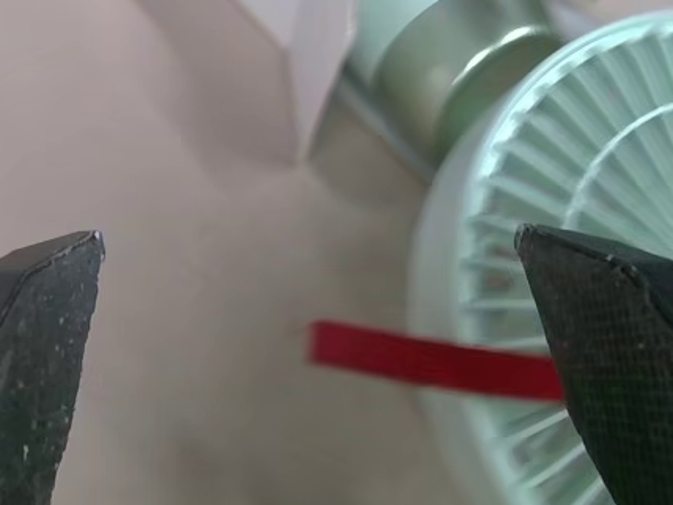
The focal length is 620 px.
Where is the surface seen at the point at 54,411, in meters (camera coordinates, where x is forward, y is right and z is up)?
(0.076, -0.035, -0.020)

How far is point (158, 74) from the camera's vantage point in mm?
233

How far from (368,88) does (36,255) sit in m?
0.152

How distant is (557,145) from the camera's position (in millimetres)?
138

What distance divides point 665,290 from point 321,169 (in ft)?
0.551

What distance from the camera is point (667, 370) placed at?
0.070 m

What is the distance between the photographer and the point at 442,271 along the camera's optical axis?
128 mm

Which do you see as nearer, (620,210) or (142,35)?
(620,210)

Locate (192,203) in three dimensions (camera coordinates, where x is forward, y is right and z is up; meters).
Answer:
(0.210, -0.050, 0.017)

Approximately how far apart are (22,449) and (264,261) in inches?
5.55

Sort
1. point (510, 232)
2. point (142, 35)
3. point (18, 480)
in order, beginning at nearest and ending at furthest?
1. point (18, 480)
2. point (510, 232)
3. point (142, 35)

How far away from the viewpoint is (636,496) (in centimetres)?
7.7

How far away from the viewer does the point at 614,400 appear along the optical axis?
79mm

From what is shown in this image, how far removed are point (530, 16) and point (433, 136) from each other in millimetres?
48

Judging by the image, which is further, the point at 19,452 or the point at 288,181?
the point at 288,181

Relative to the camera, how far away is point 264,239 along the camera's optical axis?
0.211 meters

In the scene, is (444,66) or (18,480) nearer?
(18,480)

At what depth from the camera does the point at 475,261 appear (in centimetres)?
12.5

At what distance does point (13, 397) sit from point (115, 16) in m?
0.218

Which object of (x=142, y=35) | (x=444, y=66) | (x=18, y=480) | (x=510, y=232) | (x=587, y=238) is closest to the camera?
(x=18, y=480)

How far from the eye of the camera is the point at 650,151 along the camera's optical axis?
0.478 feet

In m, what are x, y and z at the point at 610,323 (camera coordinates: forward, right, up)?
(0.079, 0.033, -0.009)

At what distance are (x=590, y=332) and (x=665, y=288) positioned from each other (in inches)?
0.51
